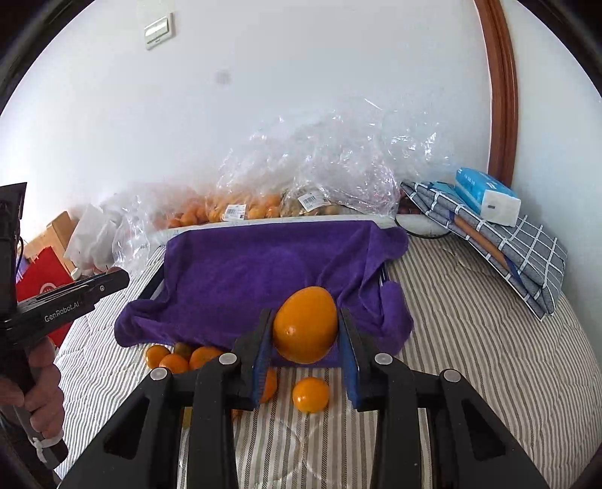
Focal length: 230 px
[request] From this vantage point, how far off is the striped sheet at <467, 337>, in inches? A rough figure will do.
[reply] Approximately 8 in.
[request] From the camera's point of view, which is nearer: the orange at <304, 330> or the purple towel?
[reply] The orange.
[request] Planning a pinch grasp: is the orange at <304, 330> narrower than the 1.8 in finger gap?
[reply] Yes.
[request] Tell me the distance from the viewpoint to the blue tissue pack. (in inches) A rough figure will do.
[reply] Approximately 11 in.
